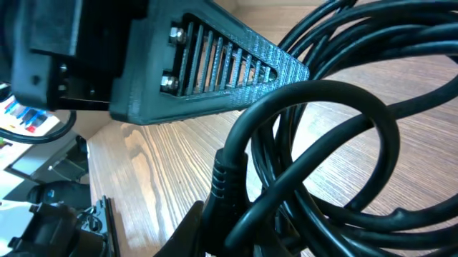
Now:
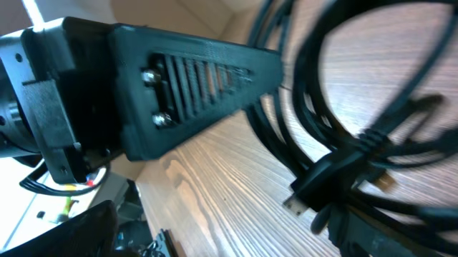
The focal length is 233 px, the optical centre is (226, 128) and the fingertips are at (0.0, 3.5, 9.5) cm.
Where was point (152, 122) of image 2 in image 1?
[159, 81]
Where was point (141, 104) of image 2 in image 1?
[156, 58]
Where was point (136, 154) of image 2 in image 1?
[122, 112]
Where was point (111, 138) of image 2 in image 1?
[102, 81]
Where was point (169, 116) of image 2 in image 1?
[178, 84]
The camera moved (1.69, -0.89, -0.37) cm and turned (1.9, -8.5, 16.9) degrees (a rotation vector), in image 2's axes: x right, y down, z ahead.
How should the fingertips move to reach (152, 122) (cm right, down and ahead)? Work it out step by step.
In image 1: (159, 81)
Lens distortion: small
Without the rotation = (159, 81) rotated by (-1.9, 8.5, -16.9) degrees = (186, 106)
Parallax in x = 186 - 152 = 34 px
Pixels from centre = 186 - 226 = -40 px
Depth = (focal length · move right - pixels from centre · move ahead) / parallax = (233 · 1.69 - (-40) · (-0.37)) / 34 = (393.77 - 14.8) / 34 = 378.97 / 34 = 11.1 cm
Right of the camera = (x - centre x) · depth / focal length = (152 - 226) · 11.1 / 233 = -3.5 cm
Down from the camera = (y - centre y) · depth / focal length = (122 - 128) · 11.1 / 233 = -0.3 cm
Offset = (right, down, depth) - fingertips = (-3.5, -0.3, 11.1) - (0.0, 3.5, 9.5) = (-3.5, -3.8, 1.6) cm
Between the fingers? no
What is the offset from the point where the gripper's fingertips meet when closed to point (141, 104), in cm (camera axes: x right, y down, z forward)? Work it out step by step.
In image 1: (156, 58)
Lens distortion: small
Without the rotation = (156, 58) rotated by (-1.9, 8.5, -16.9) degrees = (177, 86)
Parallax in x = 177 - 141 = 36 px
Pixels from centre = 177 - 226 = -49 px
Depth = (focal length · move right - pixels from centre · move ahead) / parallax = (233 · 1.69 - (-49) · (-0.37)) / 36 = (393.77 - 18.13) / 36 = 375.64 / 36 = 10.4 cm
Right of the camera = (x - centre x) · depth / focal length = (141 - 226) · 10.4 / 233 = -3.8 cm
Down from the camera = (y - centre y) · depth / focal length = (104 - 128) · 10.4 / 233 = -1.1 cm
Offset = (right, down, depth) - fingertips = (-3.8, -1.1, 10.4) - (0.0, 3.5, 9.5) = (-3.8, -4.6, 0.9) cm
Between the fingers? no
